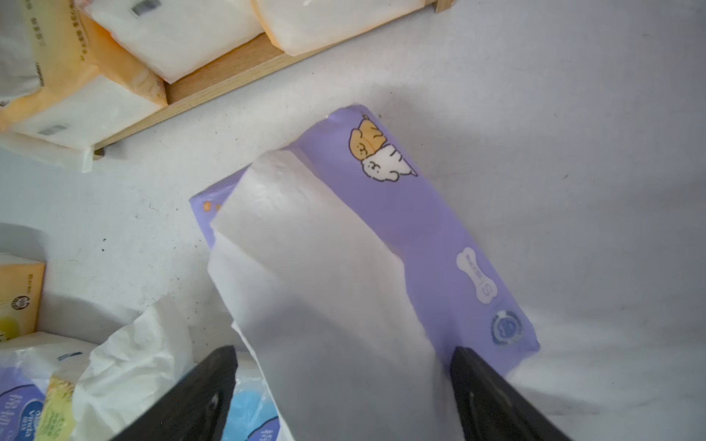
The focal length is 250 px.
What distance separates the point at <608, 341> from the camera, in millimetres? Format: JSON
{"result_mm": 135}
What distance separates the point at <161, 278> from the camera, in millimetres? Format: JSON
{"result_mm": 201}
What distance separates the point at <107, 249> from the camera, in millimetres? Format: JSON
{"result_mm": 216}
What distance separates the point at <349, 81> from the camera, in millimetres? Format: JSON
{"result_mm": 176}
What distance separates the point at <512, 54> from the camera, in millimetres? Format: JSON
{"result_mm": 155}
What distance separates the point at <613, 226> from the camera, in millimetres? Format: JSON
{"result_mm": 138}
